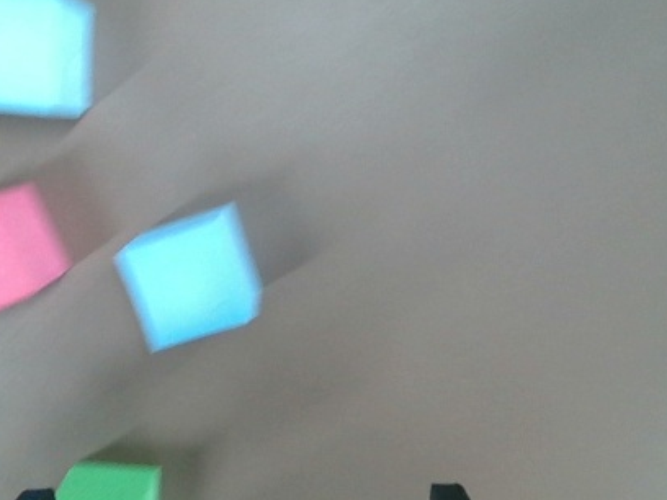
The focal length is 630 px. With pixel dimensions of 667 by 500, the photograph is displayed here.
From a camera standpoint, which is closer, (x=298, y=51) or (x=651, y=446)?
(x=298, y=51)

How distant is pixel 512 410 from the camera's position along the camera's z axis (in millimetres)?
444

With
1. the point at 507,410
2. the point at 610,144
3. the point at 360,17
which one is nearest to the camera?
the point at 360,17

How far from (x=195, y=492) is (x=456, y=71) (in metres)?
0.334

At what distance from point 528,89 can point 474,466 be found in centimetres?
25.8

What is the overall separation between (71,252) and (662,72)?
1.272ft

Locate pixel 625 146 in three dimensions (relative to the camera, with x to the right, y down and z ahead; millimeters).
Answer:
(183, -65, 412)

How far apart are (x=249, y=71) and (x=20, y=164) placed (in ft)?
0.509

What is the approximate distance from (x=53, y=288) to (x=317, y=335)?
178mm

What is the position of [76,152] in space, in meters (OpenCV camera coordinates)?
(-0.161, -0.061, 0.386)

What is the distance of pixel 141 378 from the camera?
41.9 cm

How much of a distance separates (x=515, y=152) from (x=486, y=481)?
0.756 ft

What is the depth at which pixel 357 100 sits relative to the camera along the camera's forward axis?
394 mm

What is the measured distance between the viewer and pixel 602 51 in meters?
0.399

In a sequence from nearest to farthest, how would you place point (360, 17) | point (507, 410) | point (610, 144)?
point (360, 17) → point (610, 144) → point (507, 410)

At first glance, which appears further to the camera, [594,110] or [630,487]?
[630,487]

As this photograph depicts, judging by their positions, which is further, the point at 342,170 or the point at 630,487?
the point at 630,487

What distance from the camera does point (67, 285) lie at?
0.402 m

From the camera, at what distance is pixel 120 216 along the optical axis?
0.396 metres

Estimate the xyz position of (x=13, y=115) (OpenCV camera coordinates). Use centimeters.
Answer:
(-19.8, -8.4, 37.8)

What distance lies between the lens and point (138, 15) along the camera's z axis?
0.374 m

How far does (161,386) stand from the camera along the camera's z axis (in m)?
0.421

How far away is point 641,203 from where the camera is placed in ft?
1.380
